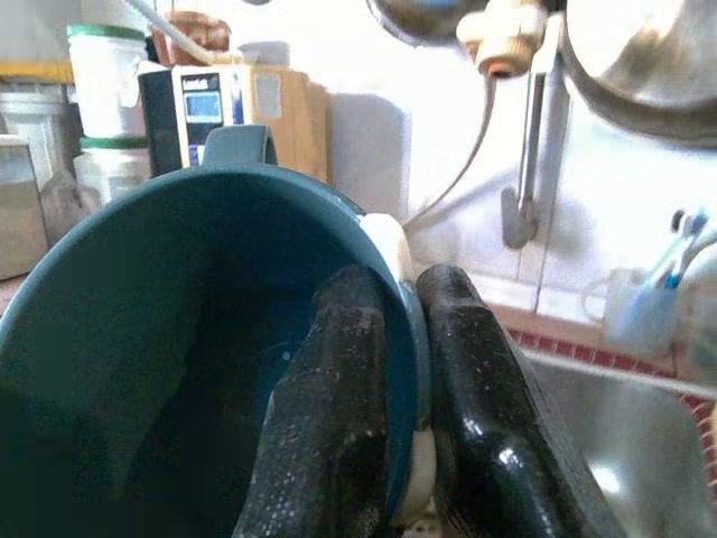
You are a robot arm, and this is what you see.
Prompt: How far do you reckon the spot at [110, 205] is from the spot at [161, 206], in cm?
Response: 0.9 cm

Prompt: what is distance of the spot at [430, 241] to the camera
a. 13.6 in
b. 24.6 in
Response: b

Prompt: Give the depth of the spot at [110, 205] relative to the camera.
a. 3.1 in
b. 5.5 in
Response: a

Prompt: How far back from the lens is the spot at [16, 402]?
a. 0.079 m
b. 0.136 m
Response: a

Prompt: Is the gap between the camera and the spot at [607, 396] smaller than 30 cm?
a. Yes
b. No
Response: b

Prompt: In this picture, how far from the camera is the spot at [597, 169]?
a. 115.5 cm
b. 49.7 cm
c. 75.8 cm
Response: b

